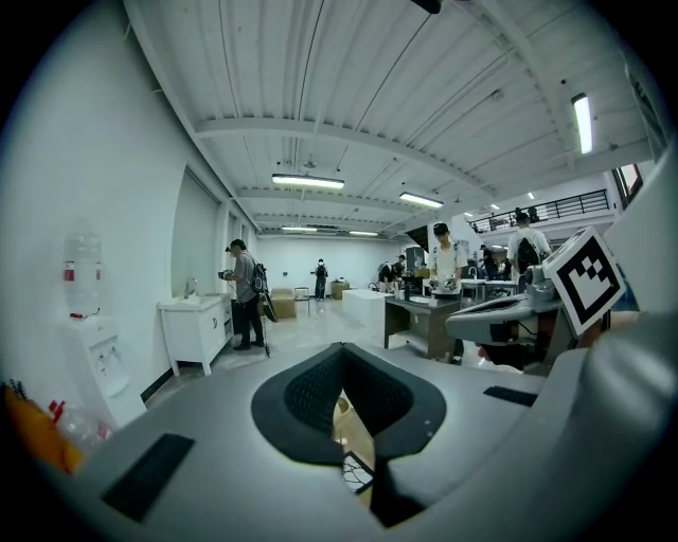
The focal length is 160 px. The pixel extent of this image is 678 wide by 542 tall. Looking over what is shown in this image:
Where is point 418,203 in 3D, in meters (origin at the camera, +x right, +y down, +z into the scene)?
(2.112, -1.742, 3.937)

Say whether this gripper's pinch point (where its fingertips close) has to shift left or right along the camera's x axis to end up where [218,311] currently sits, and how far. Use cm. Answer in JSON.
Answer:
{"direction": "left", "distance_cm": 151.2}

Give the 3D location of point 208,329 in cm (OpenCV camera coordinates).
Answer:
(-140.8, 66.1, 133.4)

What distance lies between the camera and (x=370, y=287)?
4072 millimetres

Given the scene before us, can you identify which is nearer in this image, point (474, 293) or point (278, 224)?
point (474, 293)

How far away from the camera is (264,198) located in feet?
9.97

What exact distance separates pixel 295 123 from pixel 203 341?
100.80 inches

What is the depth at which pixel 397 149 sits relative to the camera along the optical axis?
1806 millimetres

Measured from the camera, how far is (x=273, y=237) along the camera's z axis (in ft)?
16.32

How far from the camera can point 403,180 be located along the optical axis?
2.87 meters

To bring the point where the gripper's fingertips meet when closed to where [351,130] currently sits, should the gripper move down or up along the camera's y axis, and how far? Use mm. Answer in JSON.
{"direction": "up", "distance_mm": 1765}

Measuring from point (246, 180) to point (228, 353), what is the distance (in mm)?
2991

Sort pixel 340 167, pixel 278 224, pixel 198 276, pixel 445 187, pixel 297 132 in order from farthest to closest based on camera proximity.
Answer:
pixel 278 224 → pixel 445 187 → pixel 340 167 → pixel 198 276 → pixel 297 132

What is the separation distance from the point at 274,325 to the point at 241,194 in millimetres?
2846

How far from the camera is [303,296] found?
13.146 feet

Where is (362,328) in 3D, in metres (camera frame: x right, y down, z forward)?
(0.405, 1.167, 2.903)

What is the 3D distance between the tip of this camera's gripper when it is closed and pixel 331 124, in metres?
2.32

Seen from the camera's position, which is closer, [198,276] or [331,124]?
[331,124]

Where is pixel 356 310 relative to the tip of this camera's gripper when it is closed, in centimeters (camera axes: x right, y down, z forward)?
(32.4, 90.7, 334.1)

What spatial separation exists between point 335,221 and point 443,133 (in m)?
3.76

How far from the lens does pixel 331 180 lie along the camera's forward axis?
236.2 centimetres

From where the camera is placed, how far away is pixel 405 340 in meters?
2.27

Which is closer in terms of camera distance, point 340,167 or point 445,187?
point 340,167

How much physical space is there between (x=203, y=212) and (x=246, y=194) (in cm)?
106.7

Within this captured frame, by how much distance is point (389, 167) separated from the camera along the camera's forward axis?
2478mm

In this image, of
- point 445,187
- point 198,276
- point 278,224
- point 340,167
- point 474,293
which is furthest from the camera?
point 278,224

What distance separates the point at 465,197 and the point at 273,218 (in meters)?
5.31
